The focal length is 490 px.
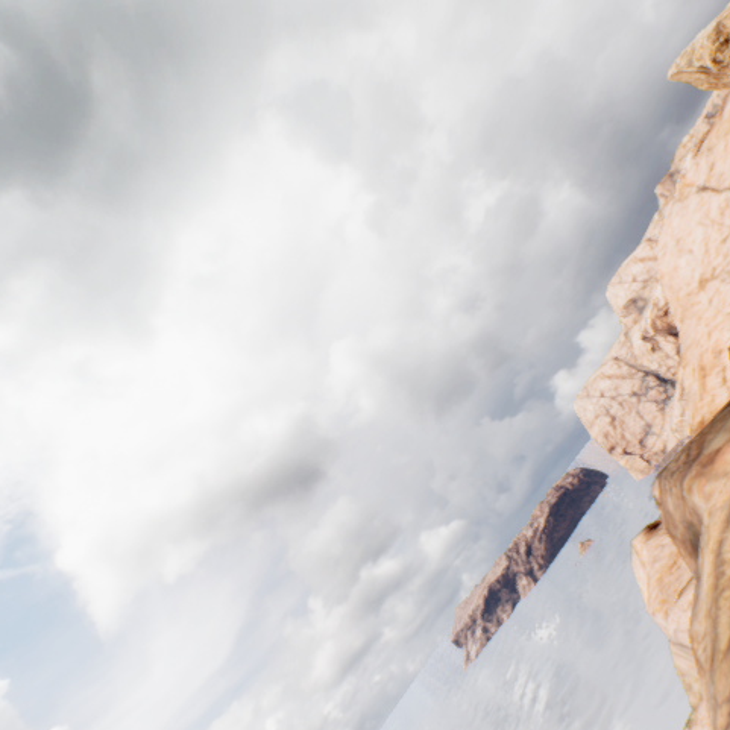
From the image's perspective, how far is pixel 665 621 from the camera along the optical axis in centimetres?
2175

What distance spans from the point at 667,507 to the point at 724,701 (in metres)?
6.35

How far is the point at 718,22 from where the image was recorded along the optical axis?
7963 centimetres

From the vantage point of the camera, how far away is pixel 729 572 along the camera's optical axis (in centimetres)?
897

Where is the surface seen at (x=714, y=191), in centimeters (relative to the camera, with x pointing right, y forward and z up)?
(1303, 2029, 643)

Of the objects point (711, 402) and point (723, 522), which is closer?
point (723, 522)

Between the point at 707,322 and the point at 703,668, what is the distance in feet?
47.5

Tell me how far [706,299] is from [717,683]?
15831 millimetres

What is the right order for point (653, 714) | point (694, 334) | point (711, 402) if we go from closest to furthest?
point (711, 402)
point (694, 334)
point (653, 714)

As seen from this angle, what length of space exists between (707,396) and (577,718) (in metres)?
81.4

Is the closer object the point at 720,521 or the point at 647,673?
the point at 720,521

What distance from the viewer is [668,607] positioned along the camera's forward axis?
21.5 m

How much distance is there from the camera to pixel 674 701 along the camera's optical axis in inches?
2245

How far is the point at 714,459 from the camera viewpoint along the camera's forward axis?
1146cm

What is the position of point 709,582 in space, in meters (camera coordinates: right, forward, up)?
(6.29, 9.48, -4.10)

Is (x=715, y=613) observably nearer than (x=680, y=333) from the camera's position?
Yes

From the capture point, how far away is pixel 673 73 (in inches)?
3464

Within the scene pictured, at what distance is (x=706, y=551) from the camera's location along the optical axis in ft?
32.9

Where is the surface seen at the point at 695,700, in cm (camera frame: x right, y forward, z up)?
(1013, 1566, -1056)

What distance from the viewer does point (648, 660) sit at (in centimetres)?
6892

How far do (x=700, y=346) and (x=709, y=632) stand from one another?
1360 centimetres

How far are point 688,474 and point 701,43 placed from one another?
9491 cm

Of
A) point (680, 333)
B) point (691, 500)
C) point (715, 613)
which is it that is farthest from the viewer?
point (680, 333)
